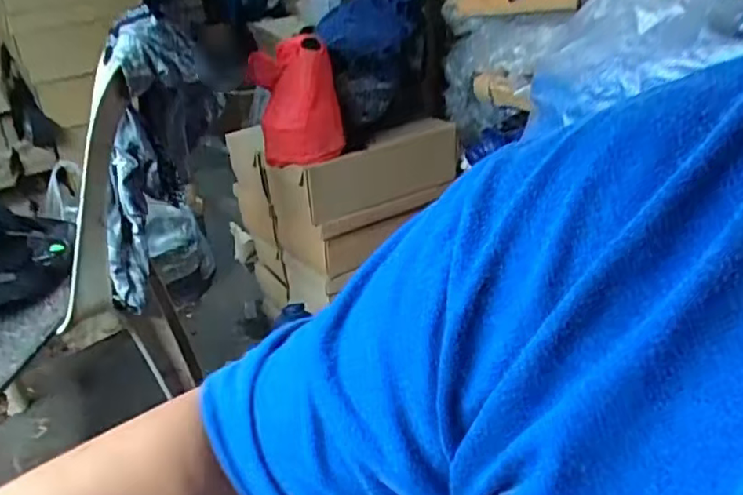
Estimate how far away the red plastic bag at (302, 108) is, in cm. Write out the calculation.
Endpoints: (284, 39), (312, 164)
Real span ≈ 21.8 cm
Apparent span = sqrt((312 - 284)^2 + (164 - 39)^2) = 128 px
Focal length ≈ 620 px
Distance from the camera = focal length * real span / apparent span = 620 * 21.8 / 128 = 105.6 cm
